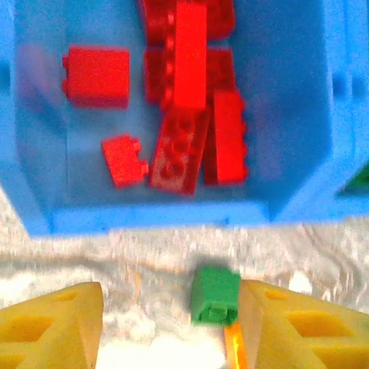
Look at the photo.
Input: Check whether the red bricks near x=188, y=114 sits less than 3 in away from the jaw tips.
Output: No
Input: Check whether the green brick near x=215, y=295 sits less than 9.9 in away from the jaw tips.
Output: Yes
